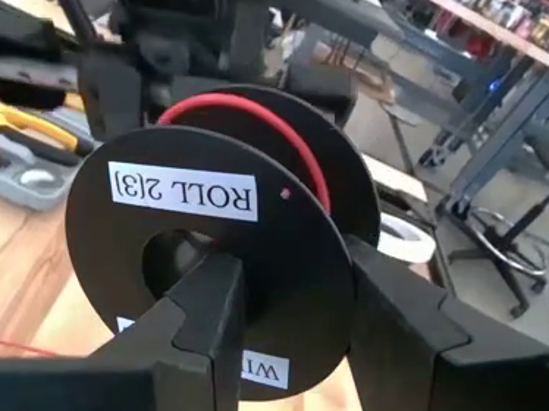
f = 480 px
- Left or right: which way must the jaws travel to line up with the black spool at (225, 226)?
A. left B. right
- A.
